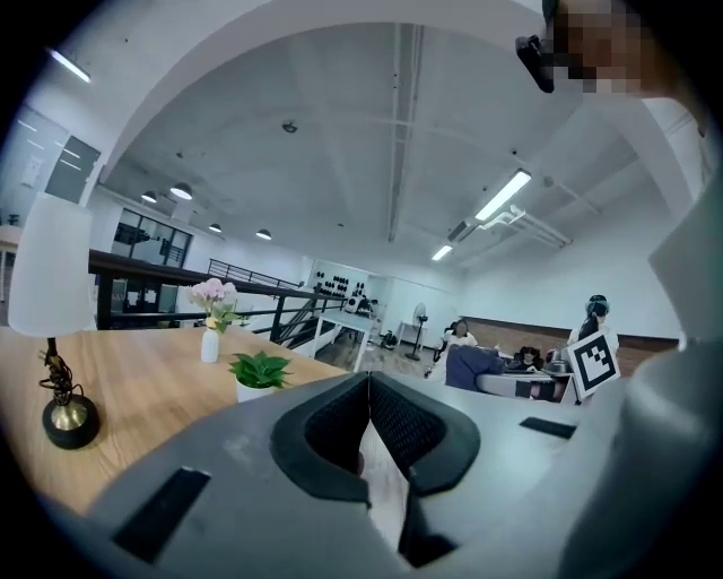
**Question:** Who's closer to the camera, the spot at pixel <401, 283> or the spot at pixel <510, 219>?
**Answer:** The spot at pixel <510, 219>.

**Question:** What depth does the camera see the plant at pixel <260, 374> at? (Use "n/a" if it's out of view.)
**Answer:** 1.1 ft.

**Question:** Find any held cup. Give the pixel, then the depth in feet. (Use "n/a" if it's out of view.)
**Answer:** n/a

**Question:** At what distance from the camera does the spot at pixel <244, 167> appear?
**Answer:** 10.1 ft.

